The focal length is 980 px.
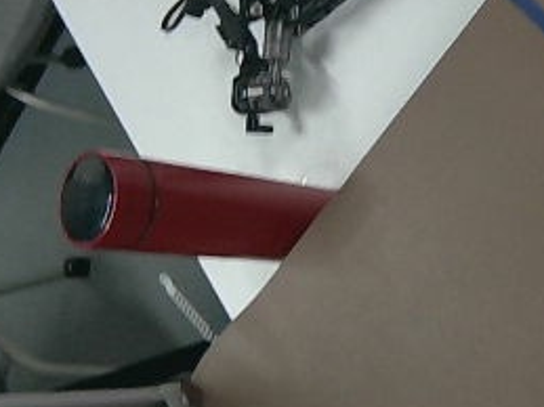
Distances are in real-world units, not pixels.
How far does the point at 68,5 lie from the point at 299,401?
23.90 inches

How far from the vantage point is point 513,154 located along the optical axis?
540mm

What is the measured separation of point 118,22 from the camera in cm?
100.5

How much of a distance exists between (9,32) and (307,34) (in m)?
1.144

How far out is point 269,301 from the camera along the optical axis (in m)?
0.671

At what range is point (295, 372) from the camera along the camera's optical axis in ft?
2.130

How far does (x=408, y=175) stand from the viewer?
594 mm

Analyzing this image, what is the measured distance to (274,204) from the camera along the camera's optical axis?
2.124 feet

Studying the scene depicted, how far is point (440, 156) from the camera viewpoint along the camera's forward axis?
1.896 feet

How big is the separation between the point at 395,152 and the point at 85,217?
18.7cm

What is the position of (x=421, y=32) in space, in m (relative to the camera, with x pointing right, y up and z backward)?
(0.112, 0.129, -0.726)

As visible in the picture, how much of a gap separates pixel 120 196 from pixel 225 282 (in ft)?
0.817

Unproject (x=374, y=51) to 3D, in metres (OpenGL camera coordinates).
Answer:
(0.080, 0.120, -0.761)

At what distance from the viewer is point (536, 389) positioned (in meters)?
0.517

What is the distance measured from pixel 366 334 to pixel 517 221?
5.05 inches

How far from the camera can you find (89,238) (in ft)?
1.859

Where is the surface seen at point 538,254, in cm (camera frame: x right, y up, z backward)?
(14.6, -2.9, -52.3)

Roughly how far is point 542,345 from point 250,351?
0.229 metres
